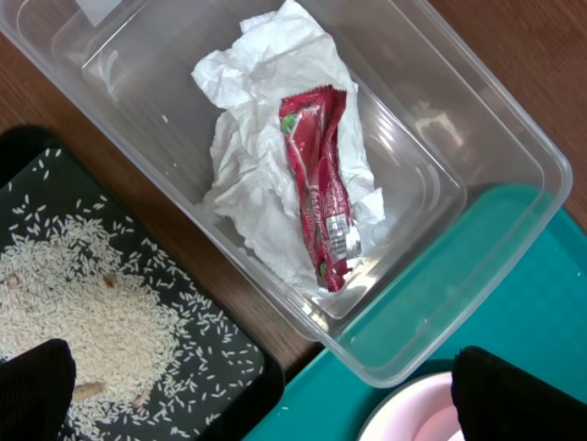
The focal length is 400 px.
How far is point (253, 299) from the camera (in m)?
0.327
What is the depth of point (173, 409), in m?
0.317
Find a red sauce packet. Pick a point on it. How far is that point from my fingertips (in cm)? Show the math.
Where the fingertips would meet: at (262, 362), depth ≈ 9.5 cm
Red sauce packet: at (311, 110), depth ≈ 27.3 cm
Forward = object depth - fingertip depth = 27.3 - 9.5 = 17.8 cm
Right of the fingertips ≈ 3.2 cm
Down from the fingertips ≈ -11.0 cm
Straight-line distance = sqrt(forward^2 + right^2 + down^2) = sqrt(17.8^2 + 3.2^2 + (-11.0)^2) = 21.2 cm
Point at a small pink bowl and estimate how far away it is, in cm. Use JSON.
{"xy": [415, 417], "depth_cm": 33.3}
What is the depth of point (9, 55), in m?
0.304
